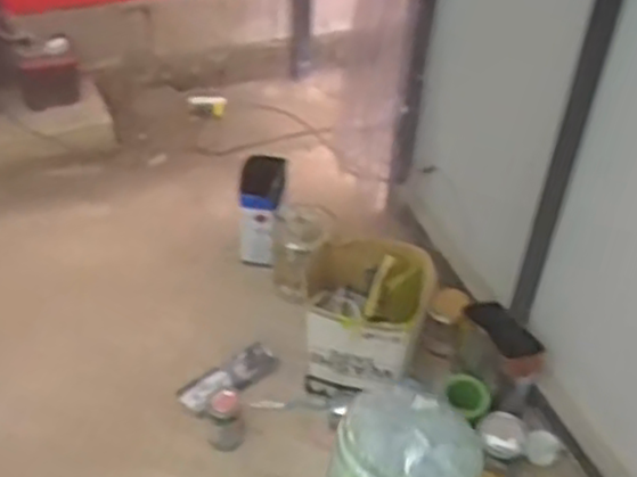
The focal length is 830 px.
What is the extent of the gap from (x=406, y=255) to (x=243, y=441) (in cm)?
54.8

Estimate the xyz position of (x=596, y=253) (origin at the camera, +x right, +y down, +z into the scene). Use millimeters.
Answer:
(488, 26, 1429)

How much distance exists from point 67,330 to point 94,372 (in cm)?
14.5

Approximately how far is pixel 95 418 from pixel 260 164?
29.48 inches

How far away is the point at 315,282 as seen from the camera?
188.3 centimetres

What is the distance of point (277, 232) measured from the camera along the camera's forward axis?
2.099 meters

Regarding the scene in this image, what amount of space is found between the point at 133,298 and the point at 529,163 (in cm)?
117.0

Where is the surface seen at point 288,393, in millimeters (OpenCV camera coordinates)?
(-66, 356, 1938)

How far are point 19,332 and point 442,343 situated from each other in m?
1.024

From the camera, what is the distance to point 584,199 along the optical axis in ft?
4.509

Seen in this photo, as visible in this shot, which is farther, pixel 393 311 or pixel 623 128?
pixel 393 311

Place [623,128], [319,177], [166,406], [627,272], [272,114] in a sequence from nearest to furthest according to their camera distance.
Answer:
[623,128] < [627,272] < [166,406] < [319,177] < [272,114]

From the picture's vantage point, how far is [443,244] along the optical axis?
209.5 centimetres

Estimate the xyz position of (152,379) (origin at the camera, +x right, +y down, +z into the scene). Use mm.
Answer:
(-390, 332, 2010)

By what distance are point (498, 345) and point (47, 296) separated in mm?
1134

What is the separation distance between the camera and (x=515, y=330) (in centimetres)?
181.3

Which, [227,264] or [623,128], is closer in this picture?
[623,128]

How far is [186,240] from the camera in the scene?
7.413ft

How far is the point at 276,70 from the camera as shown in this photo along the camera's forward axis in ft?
9.629

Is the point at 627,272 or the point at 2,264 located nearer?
the point at 627,272

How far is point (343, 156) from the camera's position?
8.298 feet

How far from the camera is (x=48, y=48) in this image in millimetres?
2375

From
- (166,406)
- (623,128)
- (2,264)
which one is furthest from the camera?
(2,264)
